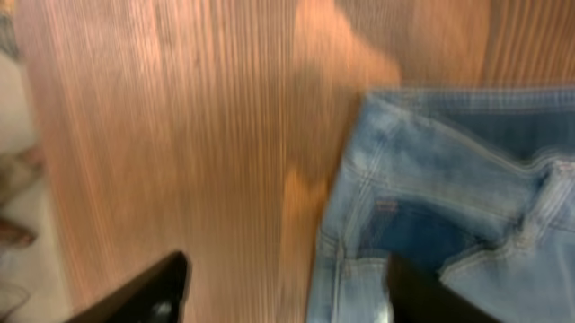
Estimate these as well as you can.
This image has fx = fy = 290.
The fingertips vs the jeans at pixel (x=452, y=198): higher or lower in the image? In the image, the fingertips appear lower than the jeans at pixel (x=452, y=198).
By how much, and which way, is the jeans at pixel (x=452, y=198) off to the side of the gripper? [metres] For the fingers to line up with the jeans at pixel (x=452, y=198), the hand should shift 0.093 m to the right.
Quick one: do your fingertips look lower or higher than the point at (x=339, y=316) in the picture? In the picture, the fingertips appear higher than the point at (x=339, y=316).
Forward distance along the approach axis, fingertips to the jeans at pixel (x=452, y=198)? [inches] Along the tool axis, the jeans at pixel (x=452, y=198) sits beyond the tool tip by 2.6 in.
